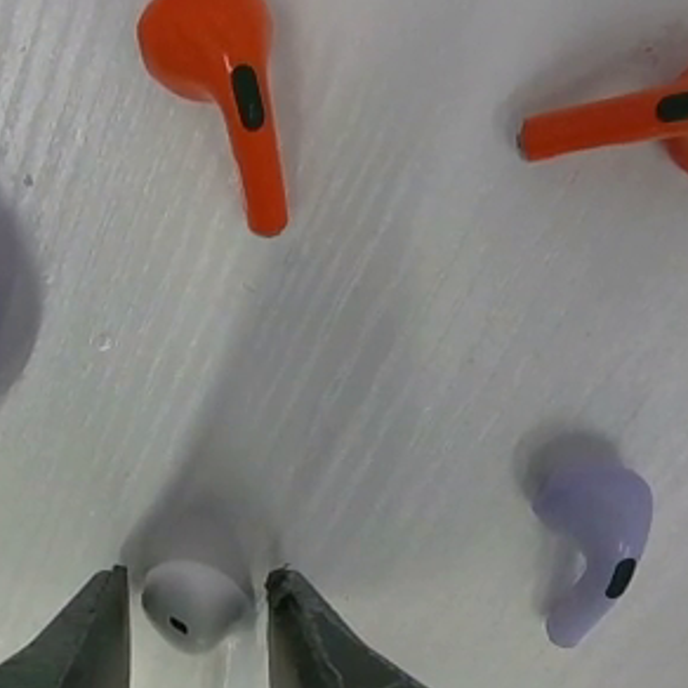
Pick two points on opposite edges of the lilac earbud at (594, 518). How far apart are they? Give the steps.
Physical span ≈ 2.3 cm
Edges: (588, 464), (605, 614)
Span in the image = sqrt((605 - 588)^2 + (614 - 464)^2) = 151 px
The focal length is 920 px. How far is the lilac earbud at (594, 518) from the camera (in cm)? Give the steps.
Distance = focal length * physical span / span in the image = 920 * 2.3 / 151 = 14.0 cm
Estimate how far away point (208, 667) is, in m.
0.161
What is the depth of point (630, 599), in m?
0.150
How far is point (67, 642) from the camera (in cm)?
10.9
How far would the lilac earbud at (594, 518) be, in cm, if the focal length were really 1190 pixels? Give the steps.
Distance = focal length * physical span / span in the image = 1190 * 2.3 / 151 = 18.1 cm
